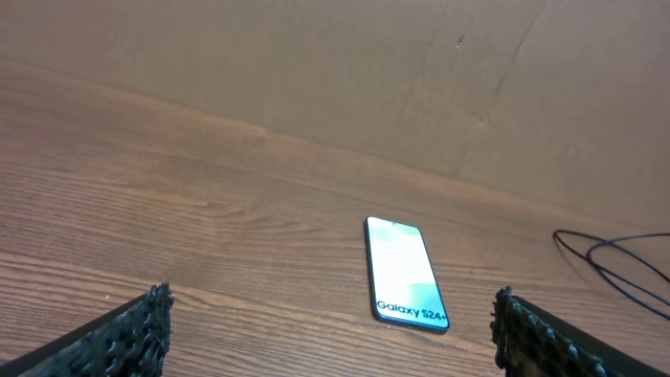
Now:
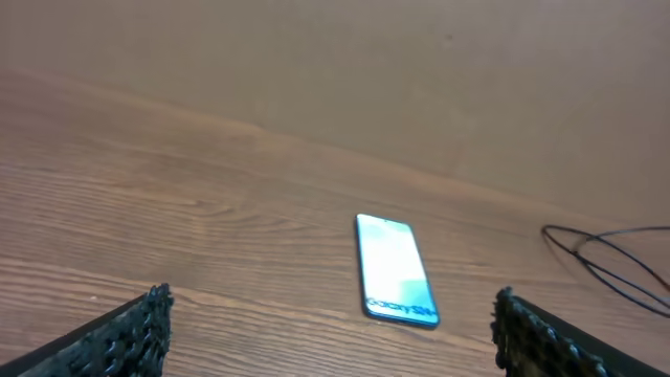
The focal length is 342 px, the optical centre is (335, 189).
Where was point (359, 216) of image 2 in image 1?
[369, 219]
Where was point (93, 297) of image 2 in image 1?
[108, 297]
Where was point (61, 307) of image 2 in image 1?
[76, 305]
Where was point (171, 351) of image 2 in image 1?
[178, 351]
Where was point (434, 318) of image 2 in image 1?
[444, 323]
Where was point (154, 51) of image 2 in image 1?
[167, 54]
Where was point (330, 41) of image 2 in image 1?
[340, 44]
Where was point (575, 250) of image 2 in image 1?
[587, 256]
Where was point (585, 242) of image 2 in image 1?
[598, 247]
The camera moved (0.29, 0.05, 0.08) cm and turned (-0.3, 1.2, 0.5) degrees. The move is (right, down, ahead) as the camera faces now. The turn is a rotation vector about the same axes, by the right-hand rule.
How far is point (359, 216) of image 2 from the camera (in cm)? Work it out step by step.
Same point in image 1: (369, 219)
Lens distortion: small
With the camera's turn undone = (369, 219) rotated by (0.3, -1.2, -0.5) degrees = (362, 217)
Shift in x = 362 - 359 = 3 px, too small to triangulate
Estimated depth ~ 43.7 cm
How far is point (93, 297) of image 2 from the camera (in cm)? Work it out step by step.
Same point in image 1: (108, 297)
Lens distortion: small
With the camera's turn undone = (108, 297) rotated by (0.3, -1.2, -0.5) degrees = (99, 299)
Shift in x = 99 - 93 = 6 px, too small to triangulate
Estimated depth ~ 25.3 cm
